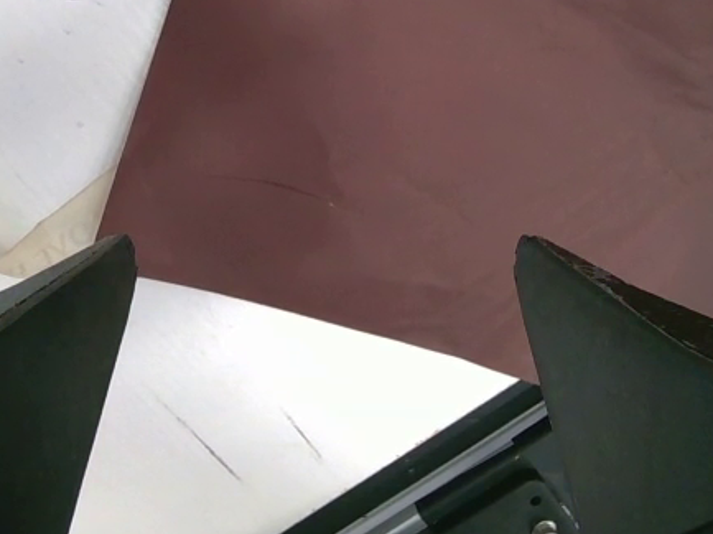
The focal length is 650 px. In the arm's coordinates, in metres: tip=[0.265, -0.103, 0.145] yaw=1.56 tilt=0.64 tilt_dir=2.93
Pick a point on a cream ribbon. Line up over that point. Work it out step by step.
Cream ribbon: pixel (46, 233)
Where the gripper would land: (278, 139)
Error right in the picture ~ -0.098 m
Error up in the picture ~ -0.037 m
Picture right, in the arm's axes = (cos(yaw), sin(yaw)) = (cos(1.56), sin(1.56)) = (0.011, 1.000)
Picture up, in the arm's axes = (-sin(yaw), cos(yaw)) = (-1.000, 0.011)
Move = error right * picture right + error up * picture up = -0.098 * (0.011, 1.000) + (-0.037) * (-1.000, 0.011) = (0.036, -0.098) m
Target = tip + move = (0.265, -0.103) + (0.036, -0.098) = (0.301, -0.201) m
Distance to move = sqrt(0.036**2 + (-0.098)**2) = 0.104 m
Already lined up (within 0.02 m)? 0.104 >= 0.02, so no
